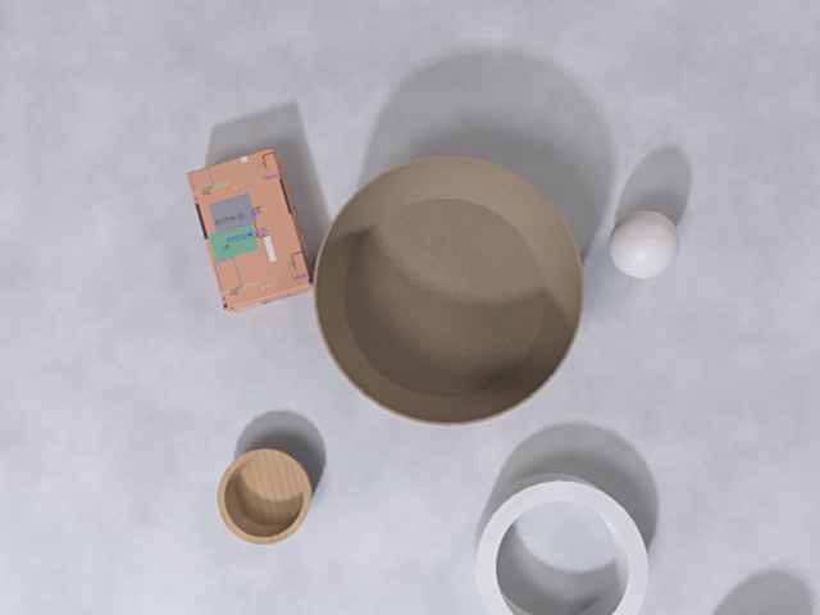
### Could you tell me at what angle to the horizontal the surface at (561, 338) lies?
83 deg.

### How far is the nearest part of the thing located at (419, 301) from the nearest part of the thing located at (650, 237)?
32 mm.

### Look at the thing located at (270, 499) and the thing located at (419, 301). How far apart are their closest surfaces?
63 mm.

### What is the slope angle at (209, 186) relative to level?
0 deg.

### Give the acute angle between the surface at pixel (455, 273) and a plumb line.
90 deg.

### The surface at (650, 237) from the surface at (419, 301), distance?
139 mm.

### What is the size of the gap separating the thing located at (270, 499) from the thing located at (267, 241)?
85 mm.

